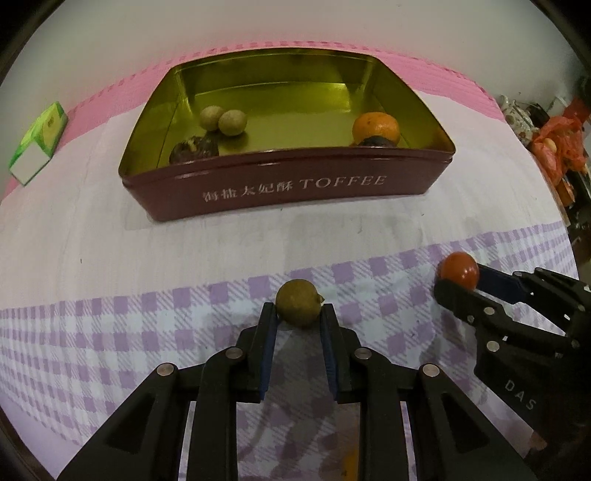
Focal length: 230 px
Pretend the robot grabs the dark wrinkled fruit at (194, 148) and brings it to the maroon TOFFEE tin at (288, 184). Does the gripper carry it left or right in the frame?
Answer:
Right
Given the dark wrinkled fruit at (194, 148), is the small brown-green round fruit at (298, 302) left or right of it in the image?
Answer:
Right
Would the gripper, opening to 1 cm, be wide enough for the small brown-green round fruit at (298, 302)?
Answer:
No
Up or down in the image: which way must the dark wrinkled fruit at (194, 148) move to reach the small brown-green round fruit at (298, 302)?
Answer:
Down
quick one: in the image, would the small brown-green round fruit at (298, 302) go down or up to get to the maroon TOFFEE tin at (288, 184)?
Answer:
Up
